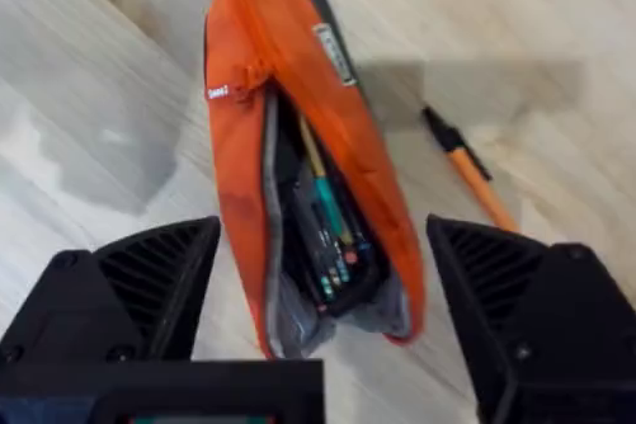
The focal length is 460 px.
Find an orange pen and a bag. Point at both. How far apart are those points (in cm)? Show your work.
Orange pen: pixel (461, 156), depth ≈ 30.1 cm
Bag: pixel (320, 232), depth ≈ 28.8 cm
Difference in the image plane ≈ 10.3 cm
Depth difference = 30.1 - 28.8 = 1.3 cm
Total distance = sqrt(difference in the image plane^2 + depth difference^2) = sqrt(10.3^2 + 1.3^2) = 10.4 cm
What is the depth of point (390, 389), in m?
0.349
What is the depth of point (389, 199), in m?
0.228
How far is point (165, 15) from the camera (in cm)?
30.5
